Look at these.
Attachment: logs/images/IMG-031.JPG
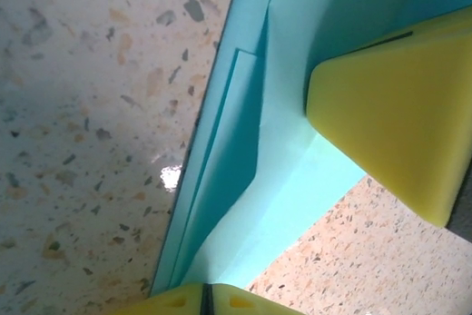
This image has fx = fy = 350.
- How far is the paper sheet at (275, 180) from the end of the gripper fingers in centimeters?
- 3.6 cm
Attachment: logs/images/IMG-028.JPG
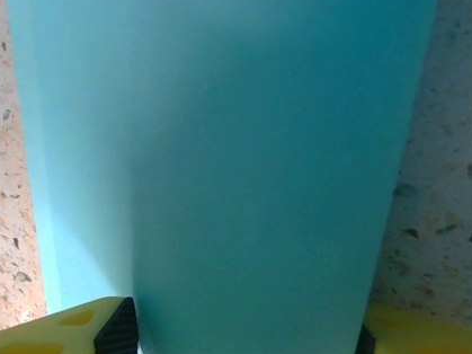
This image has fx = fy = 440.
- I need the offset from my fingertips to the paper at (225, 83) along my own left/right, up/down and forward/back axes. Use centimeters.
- left 0.2 cm, up 5.0 cm, forward 0.6 cm
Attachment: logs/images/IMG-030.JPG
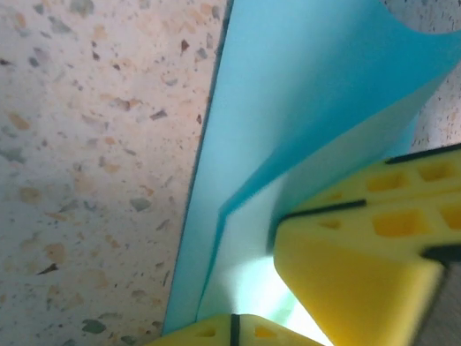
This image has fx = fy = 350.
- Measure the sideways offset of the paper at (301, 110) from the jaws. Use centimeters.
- right 1.7 cm
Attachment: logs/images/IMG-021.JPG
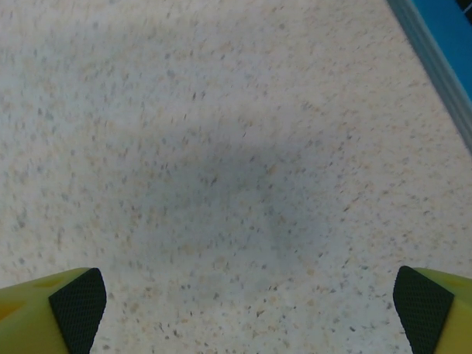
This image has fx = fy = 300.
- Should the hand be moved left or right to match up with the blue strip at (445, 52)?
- right
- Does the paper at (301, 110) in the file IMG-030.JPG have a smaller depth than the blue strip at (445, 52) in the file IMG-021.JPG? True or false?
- true
